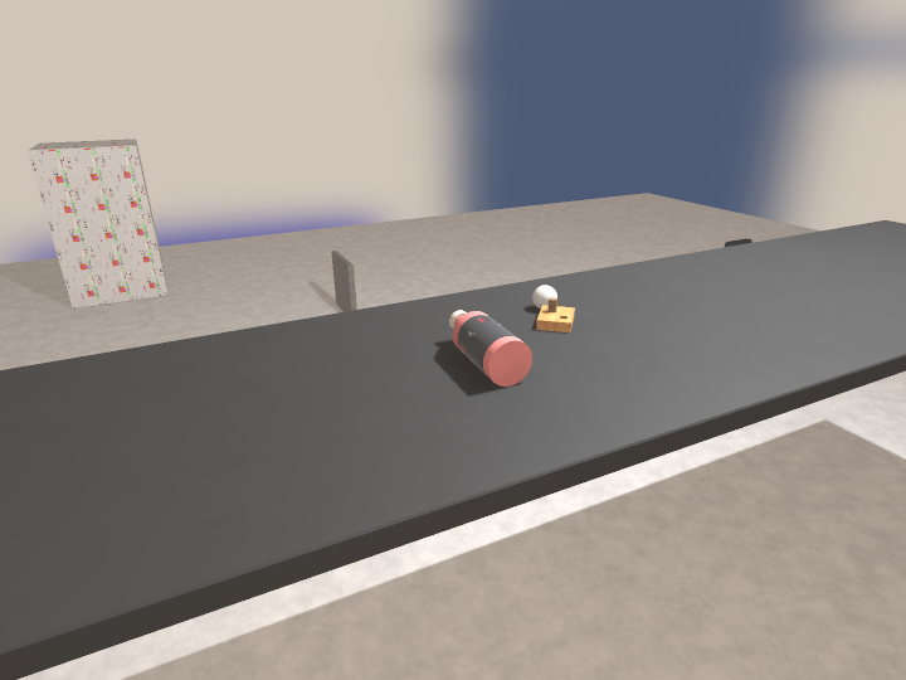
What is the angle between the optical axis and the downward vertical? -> ~66°
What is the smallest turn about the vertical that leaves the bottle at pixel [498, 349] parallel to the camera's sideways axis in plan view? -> ~67°
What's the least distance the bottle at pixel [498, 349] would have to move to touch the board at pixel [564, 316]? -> ~4 inches
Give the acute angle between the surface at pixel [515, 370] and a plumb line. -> ~0°
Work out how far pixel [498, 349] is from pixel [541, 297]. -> ~11 inches
